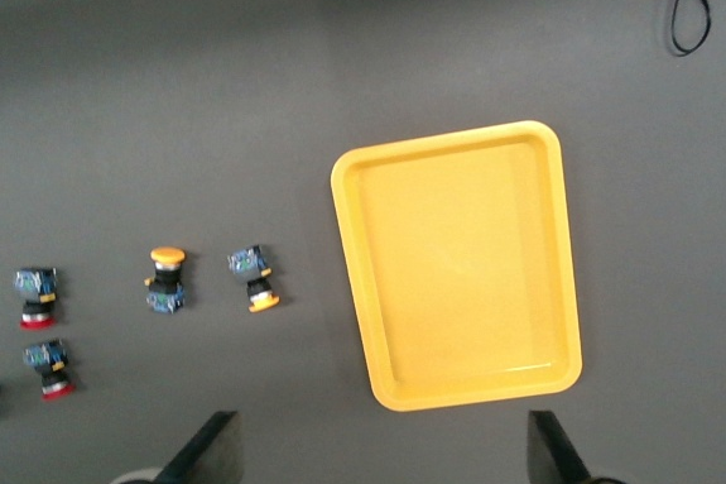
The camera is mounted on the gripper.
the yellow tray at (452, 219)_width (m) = 0.26
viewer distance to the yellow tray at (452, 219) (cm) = 60
